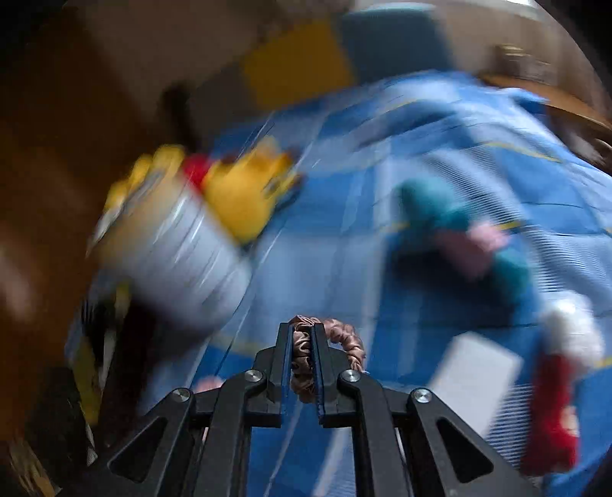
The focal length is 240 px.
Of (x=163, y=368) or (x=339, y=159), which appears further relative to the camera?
(x=339, y=159)

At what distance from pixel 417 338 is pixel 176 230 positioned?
0.757 feet

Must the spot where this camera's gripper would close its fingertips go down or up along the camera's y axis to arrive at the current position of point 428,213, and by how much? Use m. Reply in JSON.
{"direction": "up", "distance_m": 0.081}

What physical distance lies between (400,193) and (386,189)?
11.8 centimetres

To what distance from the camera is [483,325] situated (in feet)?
0.48

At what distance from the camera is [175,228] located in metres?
0.19

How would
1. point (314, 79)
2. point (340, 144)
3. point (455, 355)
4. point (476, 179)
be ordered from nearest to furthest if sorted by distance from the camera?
1. point (455, 355)
2. point (476, 179)
3. point (340, 144)
4. point (314, 79)

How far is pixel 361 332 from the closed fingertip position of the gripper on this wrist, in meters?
0.08

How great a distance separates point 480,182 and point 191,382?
419 millimetres

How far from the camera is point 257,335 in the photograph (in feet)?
0.75

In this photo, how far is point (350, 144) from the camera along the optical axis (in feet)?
1.38

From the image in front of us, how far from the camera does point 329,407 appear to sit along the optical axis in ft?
0.22

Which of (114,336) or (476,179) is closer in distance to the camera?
(476,179)

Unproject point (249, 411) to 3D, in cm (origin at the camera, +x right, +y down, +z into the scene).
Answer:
(-1.7, 4.7, 6.5)

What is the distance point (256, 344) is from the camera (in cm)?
22.3

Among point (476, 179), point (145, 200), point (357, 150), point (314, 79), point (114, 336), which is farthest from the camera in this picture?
point (314, 79)

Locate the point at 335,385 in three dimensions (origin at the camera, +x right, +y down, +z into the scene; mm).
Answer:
(12, 42, 74)

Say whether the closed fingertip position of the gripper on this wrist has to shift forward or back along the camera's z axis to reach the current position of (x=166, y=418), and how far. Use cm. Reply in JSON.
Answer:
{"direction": "back", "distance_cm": 7.7}

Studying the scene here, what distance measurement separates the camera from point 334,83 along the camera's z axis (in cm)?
61.5

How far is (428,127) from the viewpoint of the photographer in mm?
304

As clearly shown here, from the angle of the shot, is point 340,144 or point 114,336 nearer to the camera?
point 114,336

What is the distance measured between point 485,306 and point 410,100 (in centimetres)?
41.3

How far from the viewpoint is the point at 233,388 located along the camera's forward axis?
7.0 cm

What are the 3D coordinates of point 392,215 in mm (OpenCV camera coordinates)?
(108, -61, 256)

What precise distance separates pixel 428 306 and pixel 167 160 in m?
0.33

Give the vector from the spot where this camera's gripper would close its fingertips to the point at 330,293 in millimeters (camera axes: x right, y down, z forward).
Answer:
(28, -10, 100)

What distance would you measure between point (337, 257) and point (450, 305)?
129 mm
